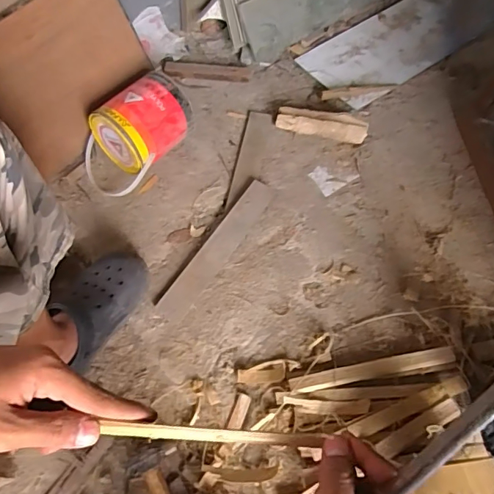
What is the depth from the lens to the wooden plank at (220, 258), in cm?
83.8
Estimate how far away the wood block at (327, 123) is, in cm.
98.4
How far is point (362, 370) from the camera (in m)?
0.704
